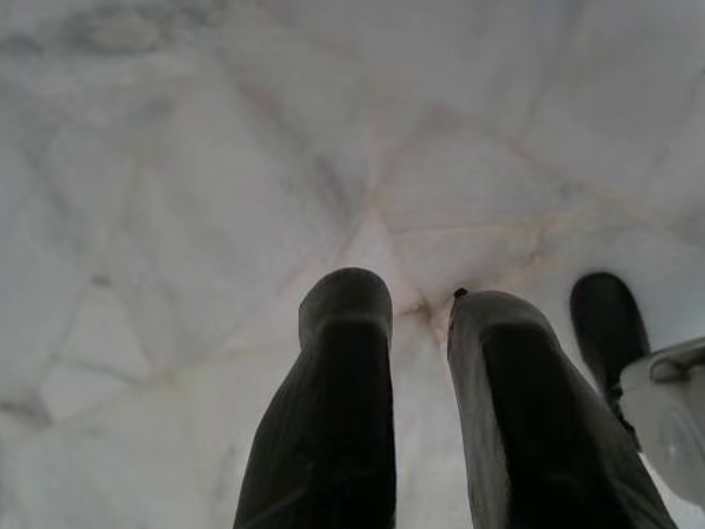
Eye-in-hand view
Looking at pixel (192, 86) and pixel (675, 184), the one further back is pixel (192, 86).
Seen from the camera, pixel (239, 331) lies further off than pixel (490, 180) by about 4 inches.
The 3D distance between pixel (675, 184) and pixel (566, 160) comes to 5 inches.
